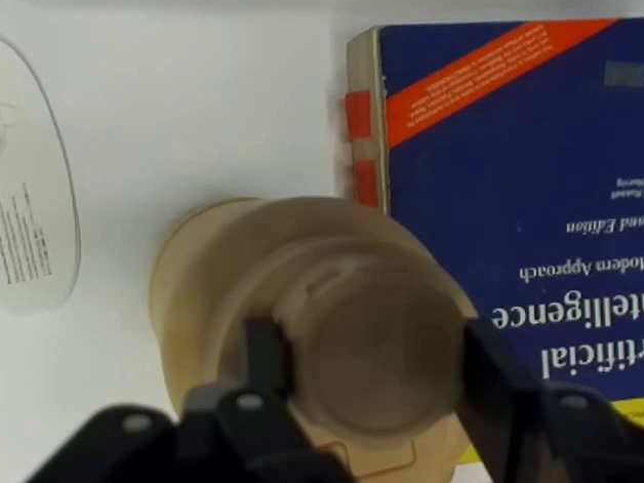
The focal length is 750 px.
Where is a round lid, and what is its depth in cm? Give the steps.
Location: (369, 315)
Edges: (357, 439), (380, 259)
Apparent size = √((380 − 357)² + (439 − 259)²) = 181 px
Actual size ≈ 3.9 cm
Depth = focal length × actual size / apparent size = 750 × 3.9 / 181 = 16.2 cm
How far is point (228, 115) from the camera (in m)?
0.427
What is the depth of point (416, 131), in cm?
40.1
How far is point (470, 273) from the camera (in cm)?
41.3
